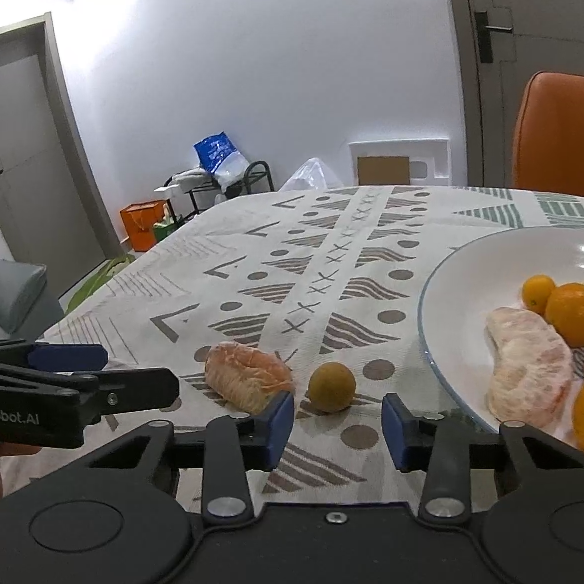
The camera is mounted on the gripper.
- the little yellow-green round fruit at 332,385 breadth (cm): 2.5
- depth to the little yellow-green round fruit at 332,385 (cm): 19.0
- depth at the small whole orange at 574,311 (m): 0.178
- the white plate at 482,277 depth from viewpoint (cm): 23.1
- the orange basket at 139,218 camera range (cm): 220.6
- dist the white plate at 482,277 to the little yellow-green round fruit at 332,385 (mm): 122
